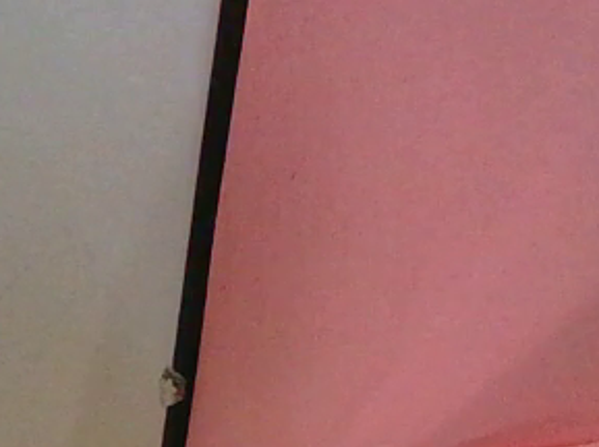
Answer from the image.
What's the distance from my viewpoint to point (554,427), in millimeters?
Somewhere near 131 millimeters.
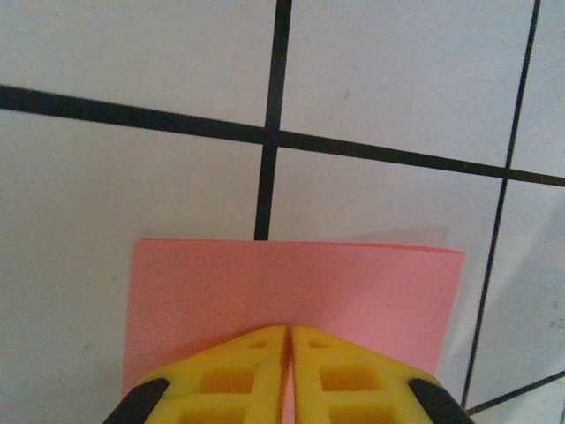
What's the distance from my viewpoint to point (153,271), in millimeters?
Somewhere near 73 millimeters.
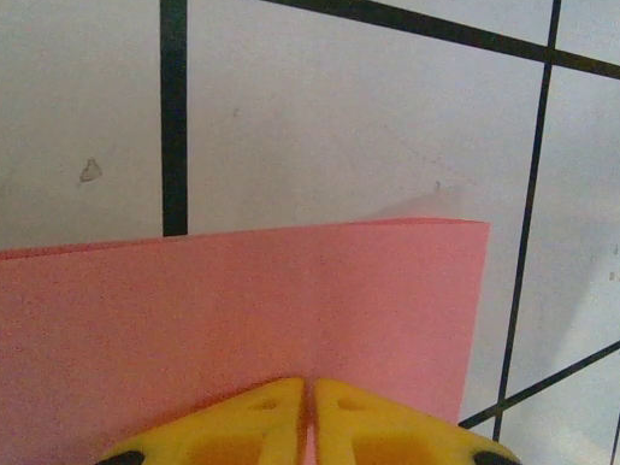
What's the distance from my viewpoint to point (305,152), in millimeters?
Somewhere near 83 millimeters.
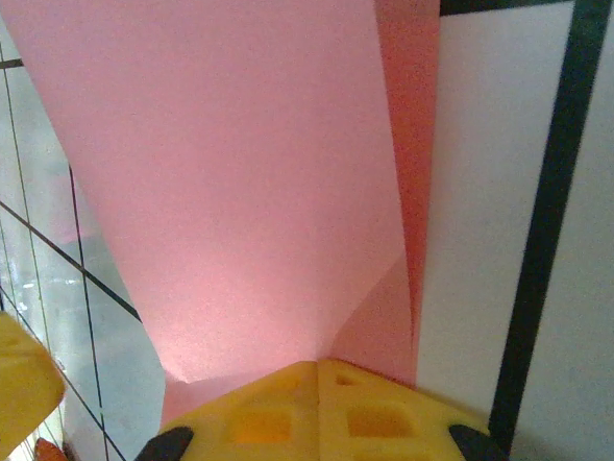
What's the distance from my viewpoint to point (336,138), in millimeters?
Somewhere near 72 millimeters.
